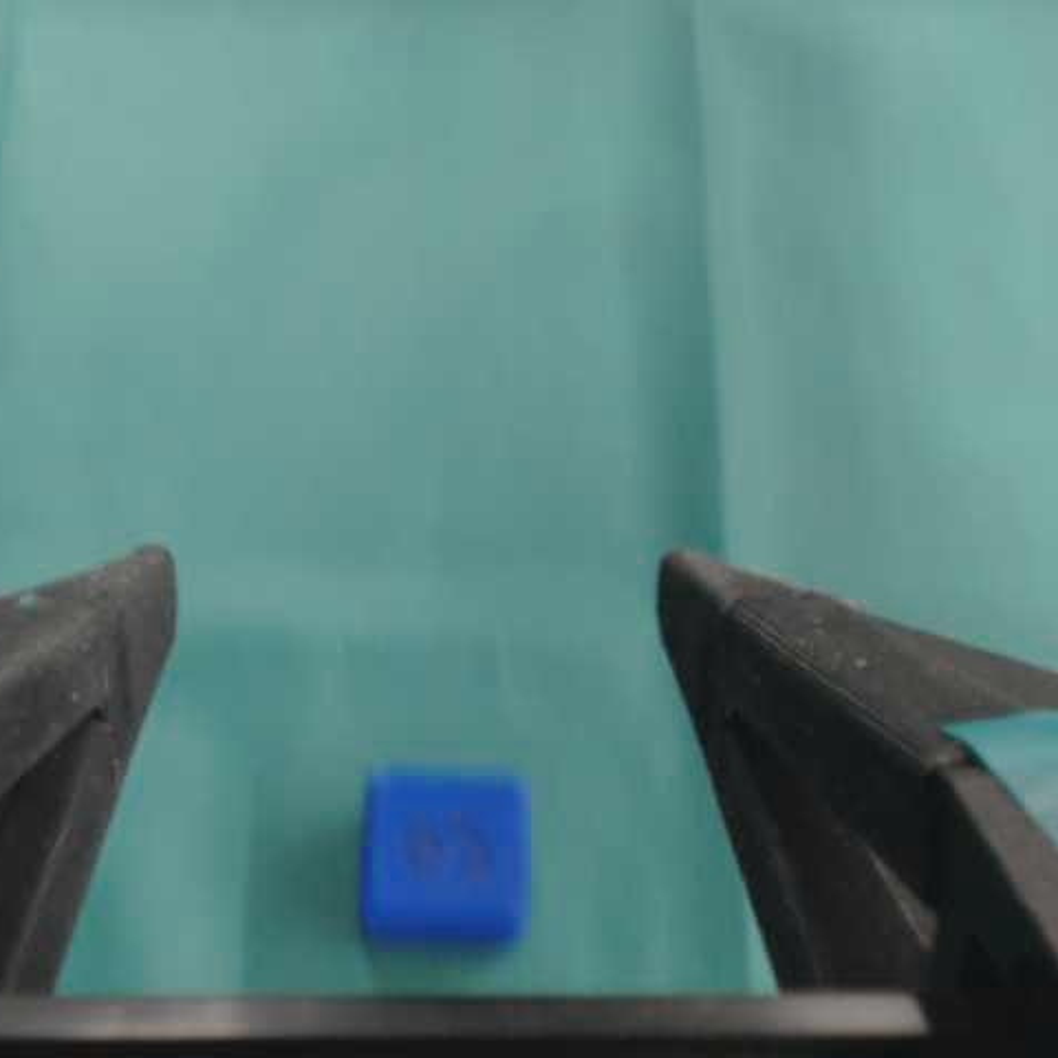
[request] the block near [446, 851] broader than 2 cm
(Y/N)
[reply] Y
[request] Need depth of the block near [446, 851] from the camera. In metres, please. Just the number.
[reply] 0.321
